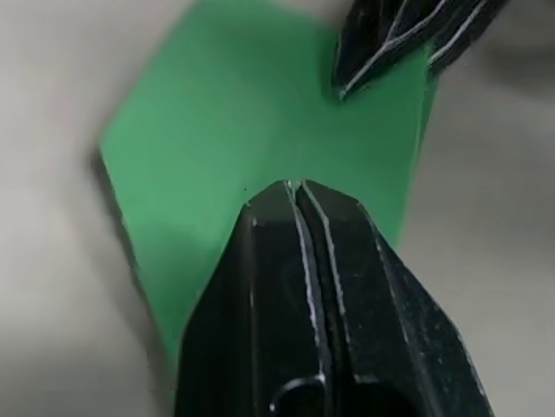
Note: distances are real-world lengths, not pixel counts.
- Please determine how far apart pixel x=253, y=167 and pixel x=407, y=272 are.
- Roughly 7.2 cm in a straight line.
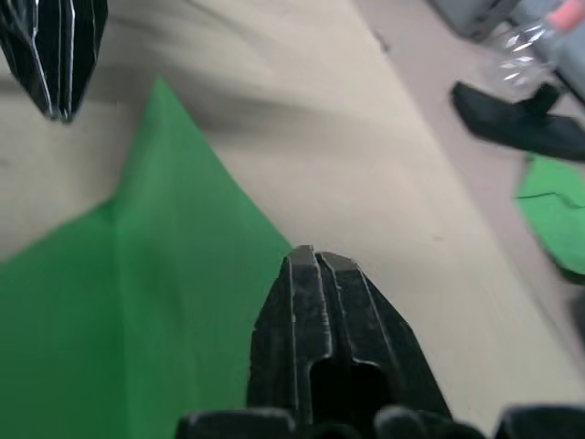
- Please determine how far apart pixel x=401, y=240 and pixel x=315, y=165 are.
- Roughly 6.4 cm in a straight line.
